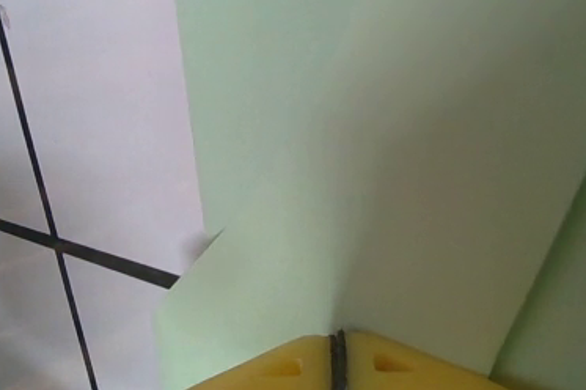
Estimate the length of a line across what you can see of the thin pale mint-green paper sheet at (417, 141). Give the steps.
Real size ≈ 3.4 cm
Endpoints: (323, 86), (559, 224)
Size in the image = √((559 - 323)² + (224 - 86)²) = 273 px
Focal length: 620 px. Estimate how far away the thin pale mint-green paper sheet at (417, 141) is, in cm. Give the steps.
Depth = focal length · real size / size in the image = 620 · 3.4 / 273 = 7.7 cm
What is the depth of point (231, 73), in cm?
9.4
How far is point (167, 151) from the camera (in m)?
0.111
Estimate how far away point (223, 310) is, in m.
0.110
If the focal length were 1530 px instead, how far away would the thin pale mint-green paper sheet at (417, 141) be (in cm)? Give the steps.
Depth = focal length · real size / size in the image = 1530 · 3.4 / 273 = 19.1 cm
